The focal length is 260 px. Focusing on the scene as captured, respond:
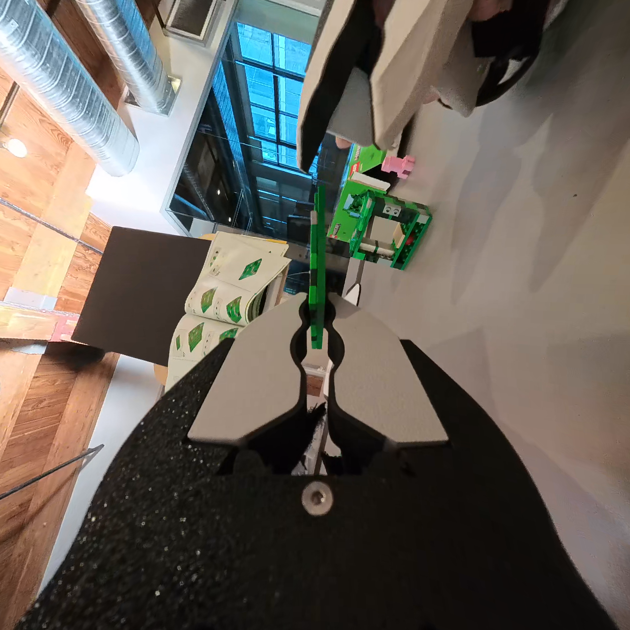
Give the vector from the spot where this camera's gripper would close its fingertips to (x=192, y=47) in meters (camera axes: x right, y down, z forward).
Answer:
(-1.362, -2.976, 2.801)

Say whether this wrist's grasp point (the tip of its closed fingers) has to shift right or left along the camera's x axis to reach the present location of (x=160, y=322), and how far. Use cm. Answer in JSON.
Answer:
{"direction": "left", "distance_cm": 33.2}

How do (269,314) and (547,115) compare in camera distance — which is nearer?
(269,314)

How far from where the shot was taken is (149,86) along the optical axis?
2544mm

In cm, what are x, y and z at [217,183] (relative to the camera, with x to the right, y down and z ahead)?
(-176.8, -238.8, 480.2)

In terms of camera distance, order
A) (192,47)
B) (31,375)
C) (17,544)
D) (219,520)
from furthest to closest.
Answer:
(17,544) → (192,47) → (31,375) → (219,520)

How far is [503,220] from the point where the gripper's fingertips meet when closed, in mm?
123

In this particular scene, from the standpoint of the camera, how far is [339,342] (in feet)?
0.314

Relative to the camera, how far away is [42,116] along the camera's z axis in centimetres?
237.4

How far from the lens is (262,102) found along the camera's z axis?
4435mm

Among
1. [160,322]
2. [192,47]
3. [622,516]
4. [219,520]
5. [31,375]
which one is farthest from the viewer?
[192,47]

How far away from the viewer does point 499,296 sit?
14.6 centimetres

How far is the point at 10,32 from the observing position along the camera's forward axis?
150.1 centimetres

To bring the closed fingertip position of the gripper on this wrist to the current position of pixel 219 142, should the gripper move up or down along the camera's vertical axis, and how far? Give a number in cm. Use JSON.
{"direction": "up", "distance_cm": 279.4}

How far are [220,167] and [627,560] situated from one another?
18.695 feet

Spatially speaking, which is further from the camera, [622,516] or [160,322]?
[160,322]

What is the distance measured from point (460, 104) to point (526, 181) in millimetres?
63

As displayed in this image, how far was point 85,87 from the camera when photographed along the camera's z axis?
6.549 feet

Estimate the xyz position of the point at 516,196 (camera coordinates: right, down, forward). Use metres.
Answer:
(0.116, -0.068, 0.152)

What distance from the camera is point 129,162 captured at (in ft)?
8.636

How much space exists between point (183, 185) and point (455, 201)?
4481 millimetres

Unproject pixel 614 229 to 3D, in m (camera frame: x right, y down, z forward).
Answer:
(0.111, -0.032, 0.098)

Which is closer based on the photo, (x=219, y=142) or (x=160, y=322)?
(x=160, y=322)

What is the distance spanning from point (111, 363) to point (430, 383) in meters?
4.662

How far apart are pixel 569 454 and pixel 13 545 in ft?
17.881

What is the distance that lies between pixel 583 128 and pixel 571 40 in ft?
0.214

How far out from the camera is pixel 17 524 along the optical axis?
122.22 inches
